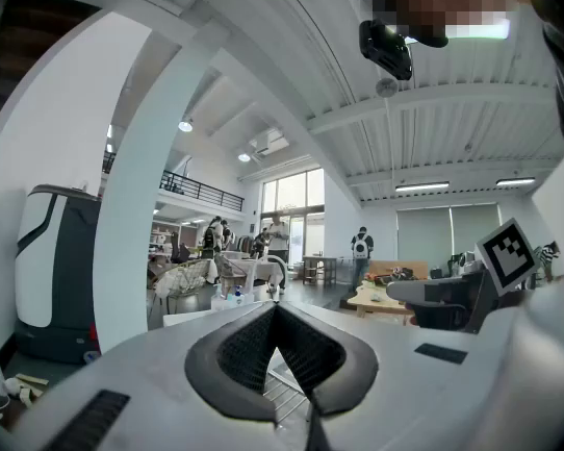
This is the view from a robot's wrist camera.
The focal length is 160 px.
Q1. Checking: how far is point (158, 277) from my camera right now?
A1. Point (158, 277) sits about 3 feet away.

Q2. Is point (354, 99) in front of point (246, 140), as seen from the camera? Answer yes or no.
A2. Yes

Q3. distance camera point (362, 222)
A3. Depth: 16 feet.

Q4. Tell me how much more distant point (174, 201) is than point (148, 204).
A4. 15 feet, approximately.

